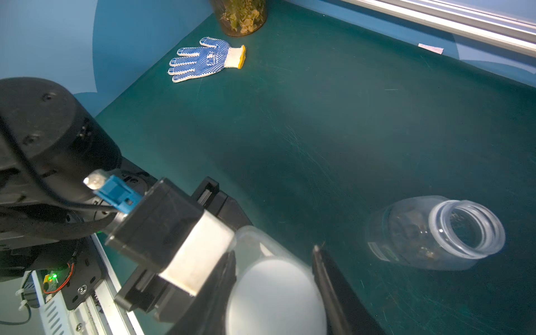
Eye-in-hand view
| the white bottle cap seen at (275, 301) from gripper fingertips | 2.3 cm |
